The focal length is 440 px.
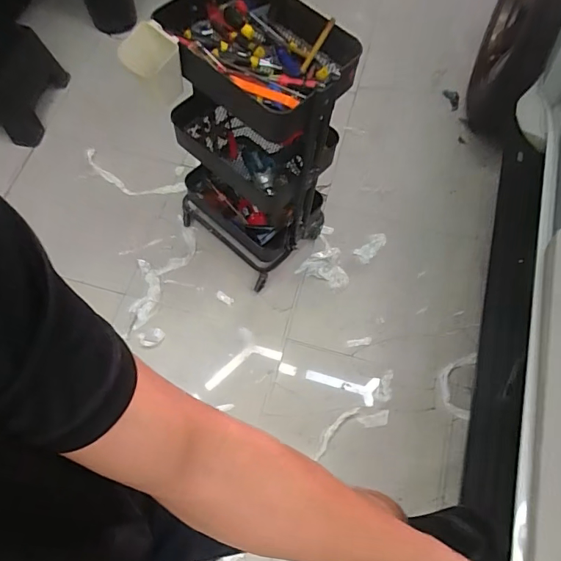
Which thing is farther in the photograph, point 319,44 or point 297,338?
point 297,338

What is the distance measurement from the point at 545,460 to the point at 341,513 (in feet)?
3.491

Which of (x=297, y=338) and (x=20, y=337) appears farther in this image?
(x=297, y=338)

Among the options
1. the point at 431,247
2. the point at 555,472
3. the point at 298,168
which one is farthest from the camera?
the point at 431,247

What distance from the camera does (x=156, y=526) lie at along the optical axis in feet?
1.410

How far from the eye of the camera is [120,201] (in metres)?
1.849

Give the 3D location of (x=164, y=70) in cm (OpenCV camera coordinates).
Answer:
(-28.5, -50.6, 113.3)

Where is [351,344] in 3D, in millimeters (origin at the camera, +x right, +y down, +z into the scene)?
(252, 231, 1583)

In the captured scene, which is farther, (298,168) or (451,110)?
(451,110)

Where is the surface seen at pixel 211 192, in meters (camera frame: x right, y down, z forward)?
(-0.245, -0.304, 1.592)

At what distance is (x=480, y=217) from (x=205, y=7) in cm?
123.9

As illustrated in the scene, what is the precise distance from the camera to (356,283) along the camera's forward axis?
169.0 centimetres

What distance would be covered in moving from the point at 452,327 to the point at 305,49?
1038mm

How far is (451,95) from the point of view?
6.802 feet

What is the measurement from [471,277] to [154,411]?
163.4 centimetres

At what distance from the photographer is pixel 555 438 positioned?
1.134 meters

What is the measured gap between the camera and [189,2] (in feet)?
3.867

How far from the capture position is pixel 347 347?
1581 millimetres

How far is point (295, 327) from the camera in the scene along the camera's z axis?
1605 mm

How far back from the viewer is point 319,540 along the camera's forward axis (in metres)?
0.315

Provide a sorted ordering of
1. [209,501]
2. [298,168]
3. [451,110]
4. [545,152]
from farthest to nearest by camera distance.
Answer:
[451,110] → [545,152] → [298,168] → [209,501]

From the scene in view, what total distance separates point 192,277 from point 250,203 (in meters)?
0.356

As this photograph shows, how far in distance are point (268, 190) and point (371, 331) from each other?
2.130ft
